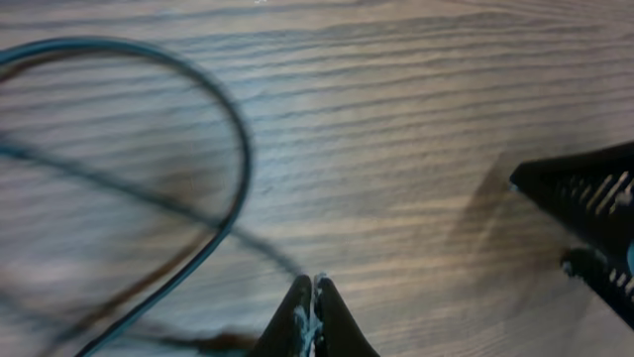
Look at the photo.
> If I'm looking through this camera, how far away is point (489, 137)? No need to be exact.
21 centimetres
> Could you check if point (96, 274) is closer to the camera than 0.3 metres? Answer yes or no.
yes
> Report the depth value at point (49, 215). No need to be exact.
13 centimetres
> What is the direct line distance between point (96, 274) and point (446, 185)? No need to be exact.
19 centimetres
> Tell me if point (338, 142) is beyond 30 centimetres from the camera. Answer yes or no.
no
